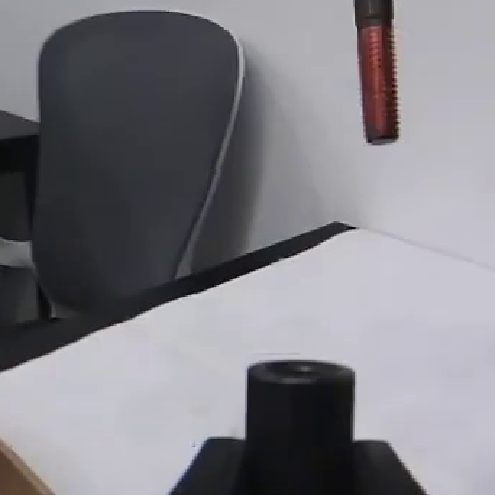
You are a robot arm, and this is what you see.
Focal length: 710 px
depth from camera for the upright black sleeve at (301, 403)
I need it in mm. 106mm
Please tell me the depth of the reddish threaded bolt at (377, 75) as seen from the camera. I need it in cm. 17.2cm
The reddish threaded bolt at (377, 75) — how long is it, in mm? 28mm
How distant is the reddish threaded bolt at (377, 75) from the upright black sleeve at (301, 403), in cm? 9.8cm
